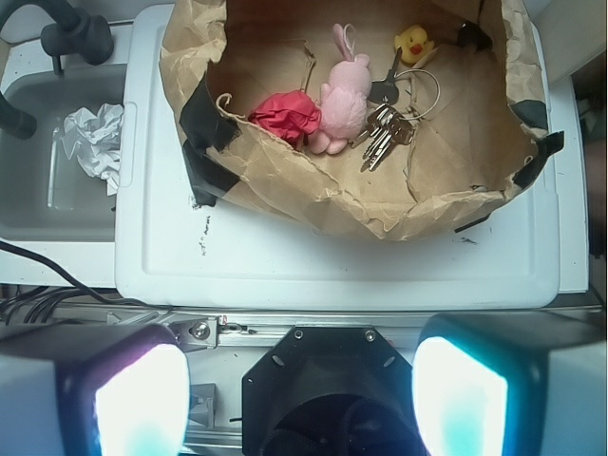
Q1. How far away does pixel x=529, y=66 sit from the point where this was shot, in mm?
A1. ~180 mm.

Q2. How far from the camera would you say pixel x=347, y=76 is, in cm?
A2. ~25.6 cm.

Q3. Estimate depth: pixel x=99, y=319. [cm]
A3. ~29.3 cm.

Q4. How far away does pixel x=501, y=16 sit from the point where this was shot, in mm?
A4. ~186 mm.

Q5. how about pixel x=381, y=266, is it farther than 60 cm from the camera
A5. Nope.

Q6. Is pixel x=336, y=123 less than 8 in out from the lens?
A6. Nope.

